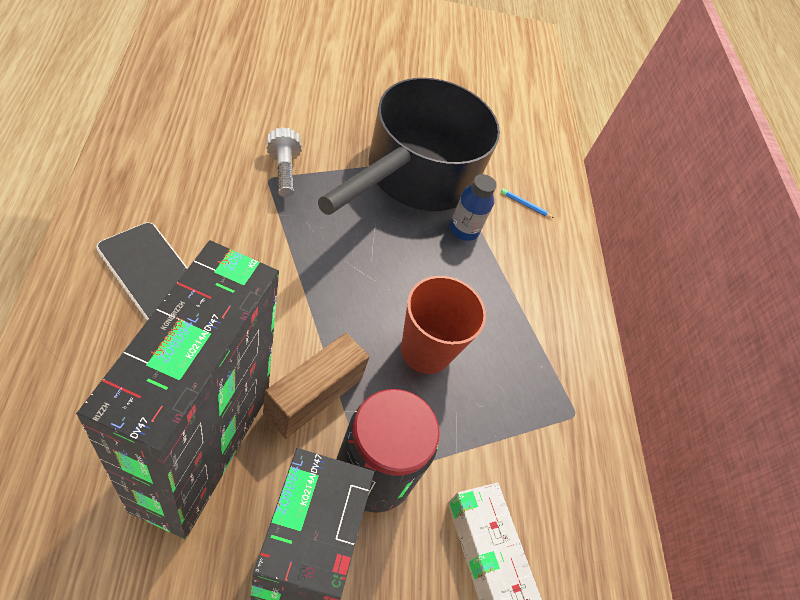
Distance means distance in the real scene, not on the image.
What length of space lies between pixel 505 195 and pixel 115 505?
648mm

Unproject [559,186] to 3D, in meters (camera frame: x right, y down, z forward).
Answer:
(0.246, -0.175, 0.976)

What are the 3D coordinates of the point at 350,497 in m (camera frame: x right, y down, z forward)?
(-0.037, 0.148, 0.474)

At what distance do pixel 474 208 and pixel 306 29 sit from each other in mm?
485

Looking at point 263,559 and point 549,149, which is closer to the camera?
point 263,559

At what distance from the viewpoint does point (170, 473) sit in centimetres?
44.4

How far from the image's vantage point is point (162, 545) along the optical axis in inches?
23.01

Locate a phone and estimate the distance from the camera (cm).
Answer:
[143,265], 73.5 cm

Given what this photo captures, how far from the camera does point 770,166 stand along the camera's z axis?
906mm

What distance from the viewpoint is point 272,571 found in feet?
1.427

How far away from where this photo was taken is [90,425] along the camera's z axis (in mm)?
414

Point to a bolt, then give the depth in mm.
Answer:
(283, 152), 846 mm

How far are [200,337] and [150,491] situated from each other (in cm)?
14.1

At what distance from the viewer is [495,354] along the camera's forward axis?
77.8cm

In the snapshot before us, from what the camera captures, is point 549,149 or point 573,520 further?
point 549,149

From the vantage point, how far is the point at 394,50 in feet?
3.544

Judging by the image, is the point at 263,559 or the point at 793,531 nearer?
the point at 263,559

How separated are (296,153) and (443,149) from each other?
22.8 centimetres

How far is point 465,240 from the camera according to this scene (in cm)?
87.2
